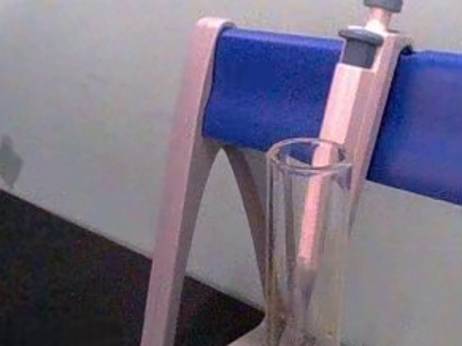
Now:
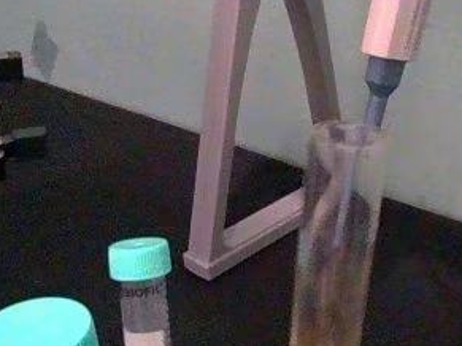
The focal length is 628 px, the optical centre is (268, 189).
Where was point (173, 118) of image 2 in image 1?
[130, 241]
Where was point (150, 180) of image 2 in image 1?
[101, 314]
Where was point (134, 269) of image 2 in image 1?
out of view
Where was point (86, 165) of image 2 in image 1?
[40, 295]
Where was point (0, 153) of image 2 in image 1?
out of view
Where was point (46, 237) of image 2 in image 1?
out of view
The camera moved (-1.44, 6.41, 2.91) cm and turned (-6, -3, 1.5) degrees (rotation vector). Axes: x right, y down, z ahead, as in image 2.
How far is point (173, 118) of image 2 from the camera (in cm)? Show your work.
In image 1: (130, 241)
Lens distortion: small
Corrected for the turn = (130, 241) rotated by (6, 3, -1.5) degrees = (165, 178)
Disparity in y = 178 − 118 = 60 px
Pixels from centre = 178 − 189 = -11 px
Depth = (focal length × move down − pixels from centre × move ahead) / disparity = (628 × 6.41 − (-11) × 2.91) / 60 = (4025.48 − (-32.01)) / 60 = 4057.49 / 60 = 67.6 cm
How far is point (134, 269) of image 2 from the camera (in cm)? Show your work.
In image 1: out of view, so can't triangulate
Depth ≈ 21.4 cm
